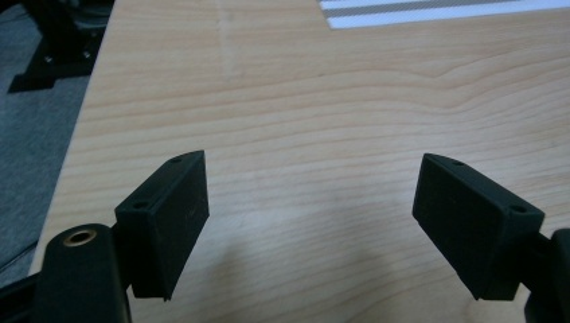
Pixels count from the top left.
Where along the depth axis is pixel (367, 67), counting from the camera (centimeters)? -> Roughly 17.6 cm.
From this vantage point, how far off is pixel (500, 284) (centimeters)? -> Depth: 7.0 cm.
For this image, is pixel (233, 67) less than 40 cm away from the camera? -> yes
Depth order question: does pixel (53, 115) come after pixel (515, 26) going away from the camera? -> yes
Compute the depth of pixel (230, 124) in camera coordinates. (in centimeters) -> I'd estimate 15.2 cm.
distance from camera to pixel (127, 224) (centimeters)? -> Somewhere near 6.5 cm.
